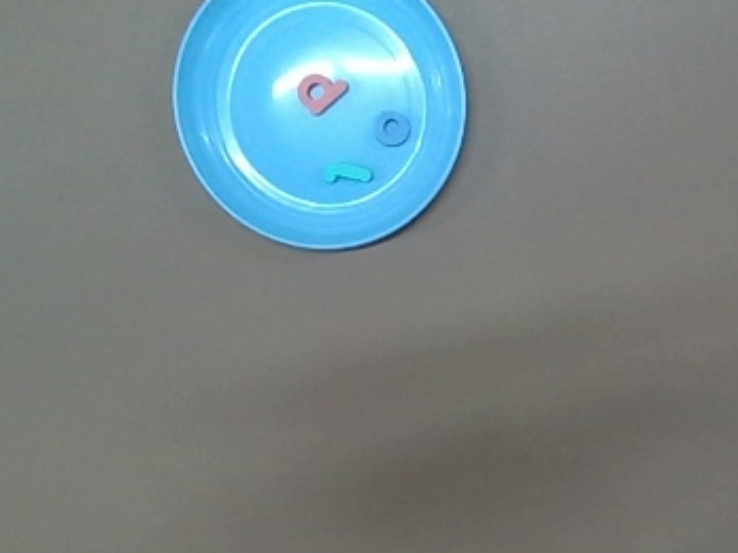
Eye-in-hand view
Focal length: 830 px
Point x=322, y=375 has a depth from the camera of 24.8 inches.
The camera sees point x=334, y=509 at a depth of 25.4 inches.
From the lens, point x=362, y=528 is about 25.4 inches away.
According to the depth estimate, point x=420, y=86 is 23.0 inches from the camera.
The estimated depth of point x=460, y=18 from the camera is 22.9 inches.
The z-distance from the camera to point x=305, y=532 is 25.6 inches.
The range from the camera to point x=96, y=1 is 23.9 inches.
